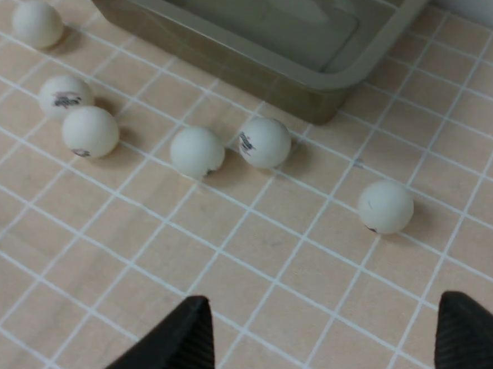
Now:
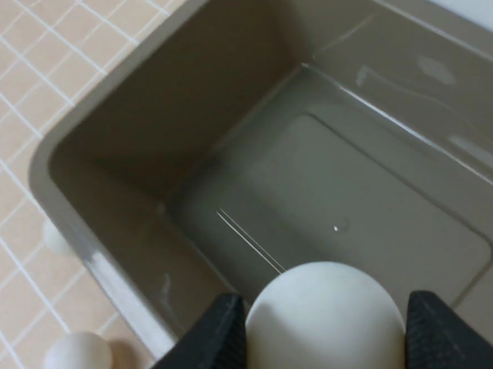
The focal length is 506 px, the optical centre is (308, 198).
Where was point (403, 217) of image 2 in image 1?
[299, 6]
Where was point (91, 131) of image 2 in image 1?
out of view
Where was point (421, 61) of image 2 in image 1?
out of view
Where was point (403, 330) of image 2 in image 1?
on the gripper
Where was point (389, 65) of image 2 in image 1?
out of view
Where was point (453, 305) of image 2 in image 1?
[339, 45]
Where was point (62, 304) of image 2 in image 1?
[27, 80]
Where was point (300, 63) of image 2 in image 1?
out of view
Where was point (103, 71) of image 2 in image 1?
out of view
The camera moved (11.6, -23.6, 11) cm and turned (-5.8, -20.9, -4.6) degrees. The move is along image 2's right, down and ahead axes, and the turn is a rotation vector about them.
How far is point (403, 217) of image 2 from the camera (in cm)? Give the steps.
Same point in image 1: (299, 6)
Lens distortion: small
With the camera's turn undone = (299, 6) rotated by (5.8, 20.9, 4.6) degrees = (515, -64)
Disparity in y = -64 - 217 = -281 px
Pixels from centre = -64 - 198 = -262 px
Depth = (focal length * move down - pixels from centre * move ahead) / disparity = (506 * (-23.6) - (-262) * 11) / (-281) = (-11941.6 - (-2882)) / (-281) = -9059.6 / (-281) = 32.2 cm
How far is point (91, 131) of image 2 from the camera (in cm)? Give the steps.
Same point in image 1: out of view, so can't triangulate
Depth by eye ≈ 32.2 cm
